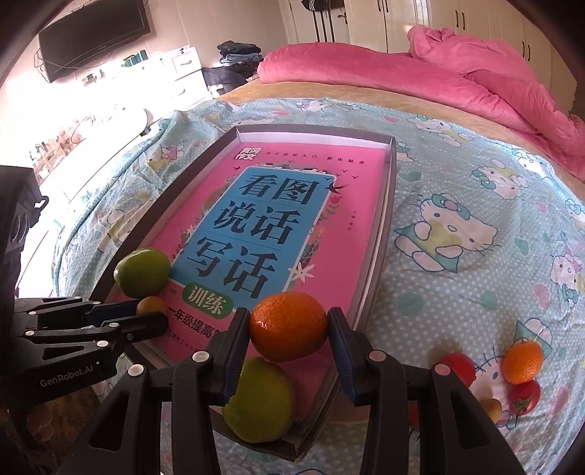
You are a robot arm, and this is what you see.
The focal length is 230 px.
- the tangerine @ 288,326 camera distance: 10.1cm
- pixel 189,370 camera depth: 6.6cm
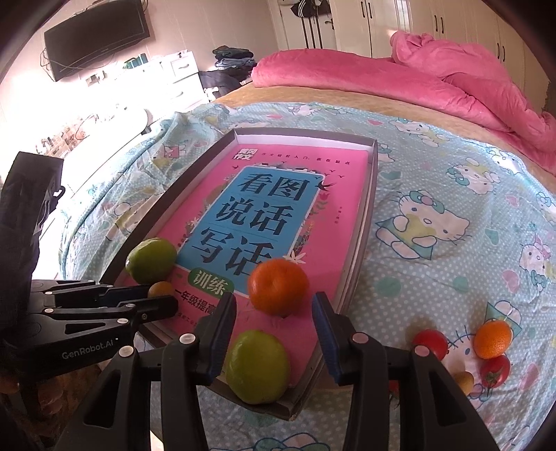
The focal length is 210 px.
- the smaller green fruit @ 258,366 camera distance: 10.1cm
- the orange @ 279,286 camera depth: 13.7cm
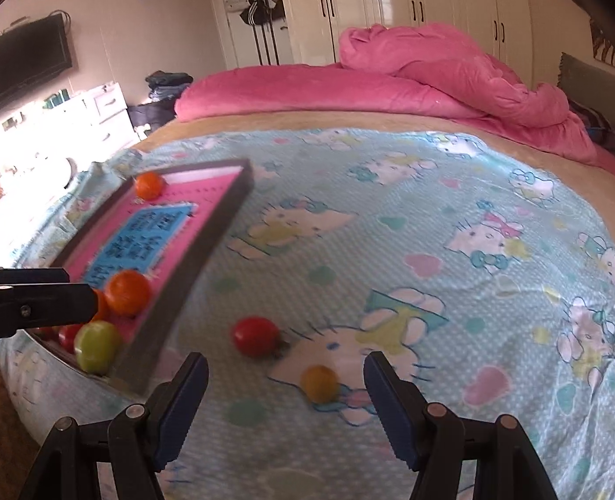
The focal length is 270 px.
- pixel 457,392 camera distance: 13.7cm
- pixel 334,114 camera depth: 56.5cm
